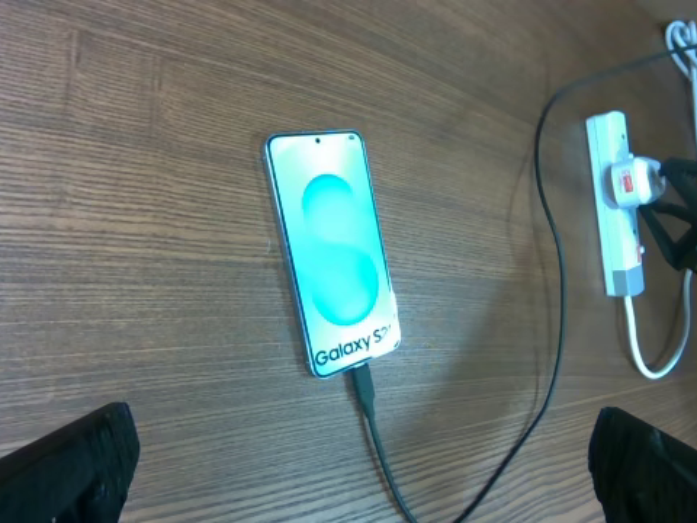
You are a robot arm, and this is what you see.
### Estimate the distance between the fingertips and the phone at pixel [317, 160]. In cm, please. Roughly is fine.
21 cm.

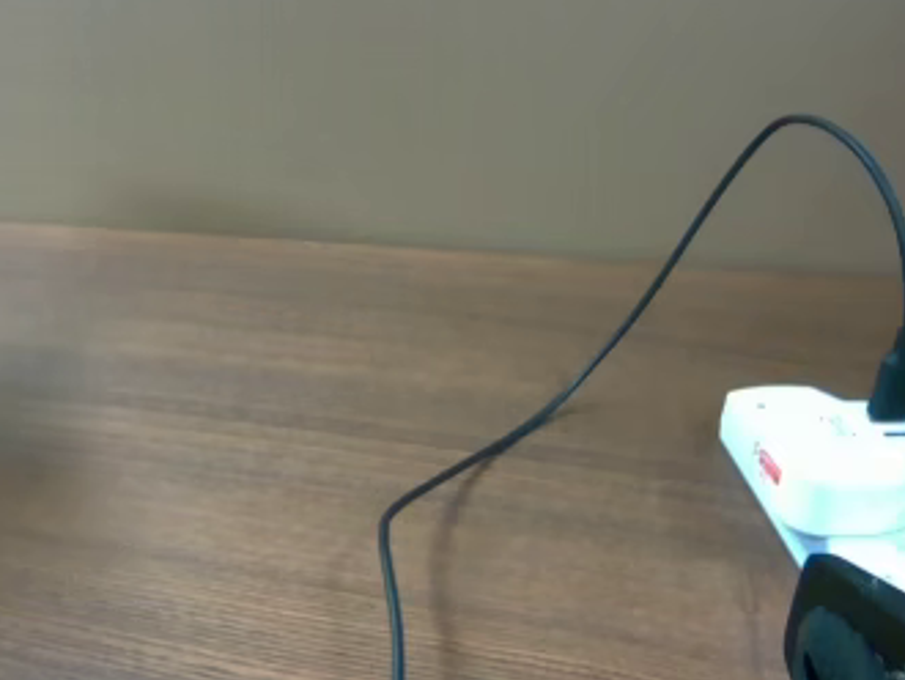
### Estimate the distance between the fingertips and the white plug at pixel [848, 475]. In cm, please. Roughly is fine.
28 cm.

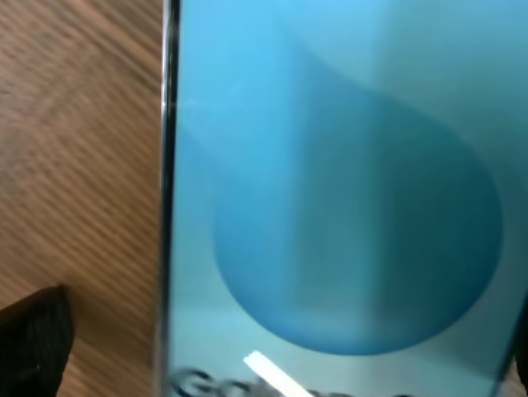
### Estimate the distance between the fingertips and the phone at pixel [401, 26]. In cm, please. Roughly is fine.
6 cm.

